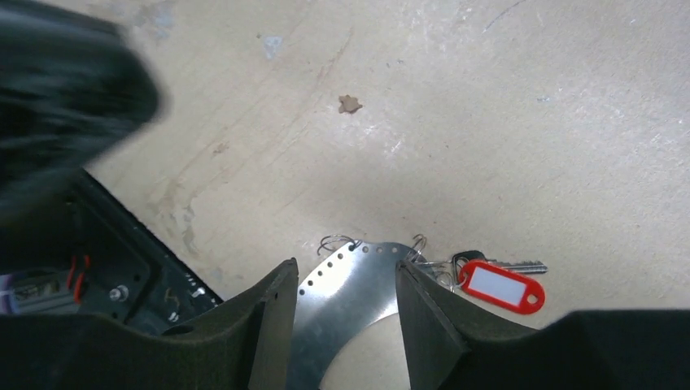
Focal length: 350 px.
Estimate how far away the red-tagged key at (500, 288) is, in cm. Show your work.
Physical span: about 2.1 cm
Edges: (495, 304), (507, 270)
Span in pixels = sqrt((507 - 495)^2 + (304 - 270)^2) = 36 px
Depth = focal length * physical span / span in pixels = 350 * 2.1 / 36 = 20.4 cm
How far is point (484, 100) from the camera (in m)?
0.216
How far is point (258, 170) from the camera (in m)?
0.262
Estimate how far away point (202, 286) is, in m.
0.274
